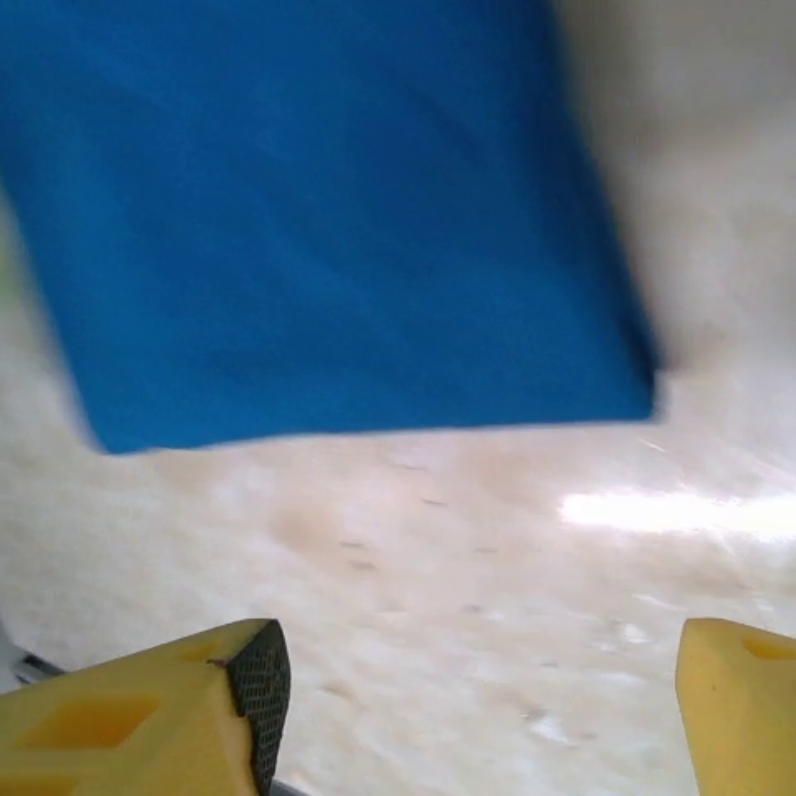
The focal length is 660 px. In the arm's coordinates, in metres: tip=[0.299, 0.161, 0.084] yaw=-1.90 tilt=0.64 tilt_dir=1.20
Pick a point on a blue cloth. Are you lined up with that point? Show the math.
Blue cloth: pixel (309, 216)
Going straight down, the gripper lands at: (668, 457)
Offset right in the image ≈ -0.098 m
Offset up in the image ≈ 0.046 m
Image right, in the arm's axes = (cos(yaw), sin(yaw)) = (cos(-1.90), sin(-1.90)) = (-0.323, -0.946)
Image up, in the arm's axes = (-sin(yaw), cos(yaw)) = (0.946, -0.323)
Move = offset right * image right + offset up * image up = -0.098 * (-0.323, -0.946) + 0.046 * (0.946, -0.323) = (0.075, 0.078) m
Target = tip + move = (0.299, 0.161) + (0.075, 0.078) = (0.374, 0.239) m
Distance to move = sqrt(0.075^2 + 0.078^2) = 0.108 m
Lined up (within 0.02 m)? 0.108 >= 0.02, so no
